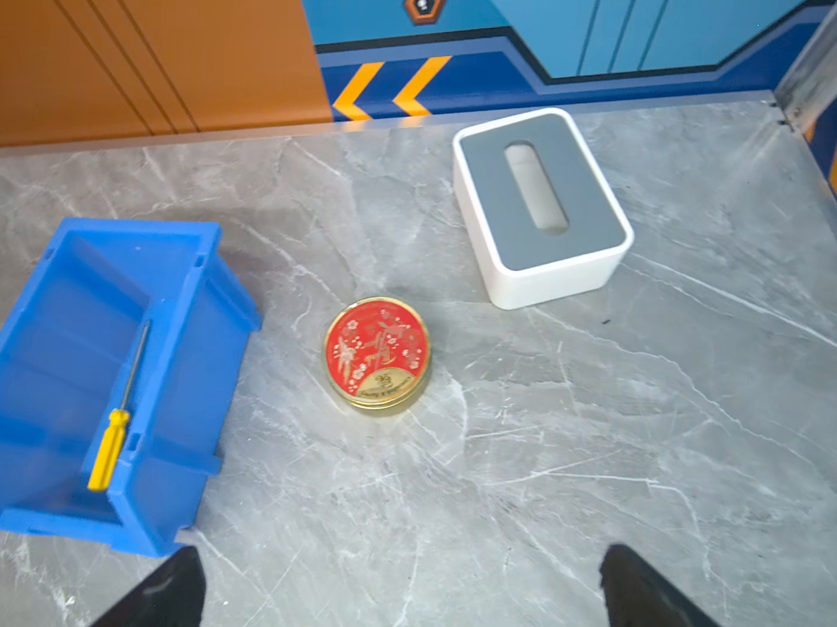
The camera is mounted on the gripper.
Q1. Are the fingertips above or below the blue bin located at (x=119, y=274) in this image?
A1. The fingertips appear below the blue bin located at (x=119, y=274) in the image.

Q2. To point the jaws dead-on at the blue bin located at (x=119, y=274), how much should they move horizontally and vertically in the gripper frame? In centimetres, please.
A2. Move the gripper 28.1 centimeters left and 4.2 centimeters down.

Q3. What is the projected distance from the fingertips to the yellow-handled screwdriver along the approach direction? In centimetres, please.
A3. Something like 24.7 centimeters.

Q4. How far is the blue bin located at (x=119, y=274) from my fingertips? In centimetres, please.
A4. I'd put it at 43.3 centimeters.

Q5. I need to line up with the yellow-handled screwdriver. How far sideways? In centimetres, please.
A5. Looks like 26.5 centimeters left.

